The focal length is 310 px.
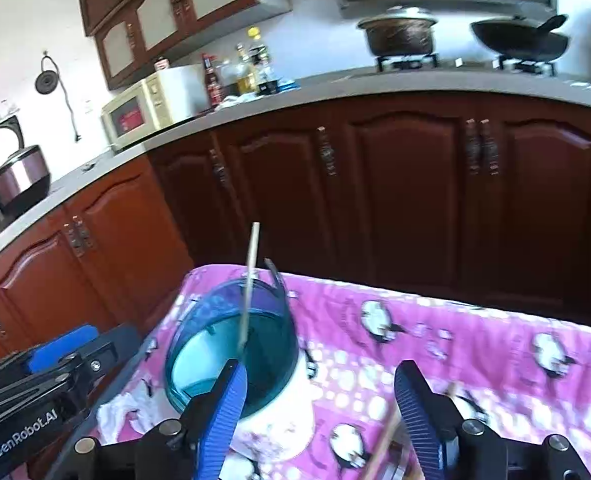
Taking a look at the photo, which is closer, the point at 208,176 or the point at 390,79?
the point at 390,79

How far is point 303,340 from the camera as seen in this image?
13.80 inches

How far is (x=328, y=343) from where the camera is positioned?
1.103 ft

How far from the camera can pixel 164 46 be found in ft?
3.79

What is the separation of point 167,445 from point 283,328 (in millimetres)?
181

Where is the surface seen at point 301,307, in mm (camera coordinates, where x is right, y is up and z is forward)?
(7, -82, 370)

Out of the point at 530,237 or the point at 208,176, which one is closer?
the point at 530,237

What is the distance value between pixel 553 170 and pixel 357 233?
2.050ft

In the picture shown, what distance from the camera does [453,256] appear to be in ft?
2.77

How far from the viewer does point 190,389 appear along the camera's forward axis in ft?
0.75

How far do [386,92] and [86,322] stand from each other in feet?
4.01

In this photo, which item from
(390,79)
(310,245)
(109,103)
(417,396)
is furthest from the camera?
(109,103)

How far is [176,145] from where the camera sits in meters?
1.08

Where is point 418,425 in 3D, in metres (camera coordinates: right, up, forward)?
(0.038, -0.057, 0.078)

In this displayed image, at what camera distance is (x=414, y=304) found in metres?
0.31

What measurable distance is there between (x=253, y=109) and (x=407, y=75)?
45.0cm

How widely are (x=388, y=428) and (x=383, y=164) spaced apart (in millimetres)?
702

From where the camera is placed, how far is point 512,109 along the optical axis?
55.9 cm

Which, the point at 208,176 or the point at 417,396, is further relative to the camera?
the point at 208,176

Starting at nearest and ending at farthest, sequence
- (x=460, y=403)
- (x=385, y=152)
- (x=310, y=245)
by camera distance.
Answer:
(x=460, y=403)
(x=385, y=152)
(x=310, y=245)

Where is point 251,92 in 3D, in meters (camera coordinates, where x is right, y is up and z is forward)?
(-0.172, 0.565, 1.074)

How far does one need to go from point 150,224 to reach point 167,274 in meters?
0.24

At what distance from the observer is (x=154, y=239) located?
4.025 feet
